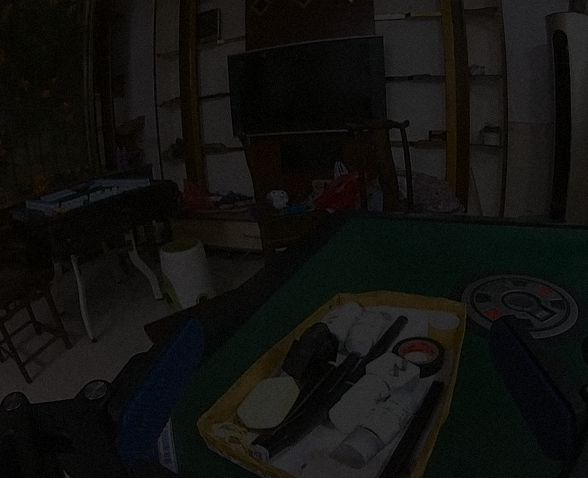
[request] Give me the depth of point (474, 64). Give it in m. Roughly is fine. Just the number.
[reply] 1.9
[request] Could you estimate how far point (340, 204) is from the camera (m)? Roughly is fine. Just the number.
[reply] 2.3
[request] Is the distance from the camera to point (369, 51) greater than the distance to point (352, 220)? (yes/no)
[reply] Yes.
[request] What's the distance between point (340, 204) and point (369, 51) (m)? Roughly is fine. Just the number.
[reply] 1.1
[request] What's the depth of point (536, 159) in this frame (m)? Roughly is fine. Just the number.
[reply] 2.0
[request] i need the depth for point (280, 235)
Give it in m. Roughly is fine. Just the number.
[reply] 1.7
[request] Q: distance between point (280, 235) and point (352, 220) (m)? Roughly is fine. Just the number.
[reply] 0.8
